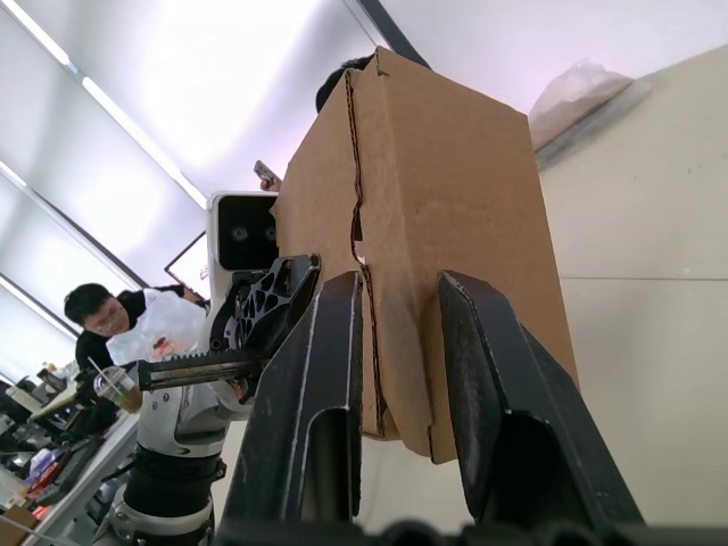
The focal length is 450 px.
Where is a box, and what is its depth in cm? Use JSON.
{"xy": [445, 195], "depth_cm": 11.3}
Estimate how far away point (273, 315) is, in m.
0.155
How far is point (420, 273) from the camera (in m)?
0.102
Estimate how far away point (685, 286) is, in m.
0.329
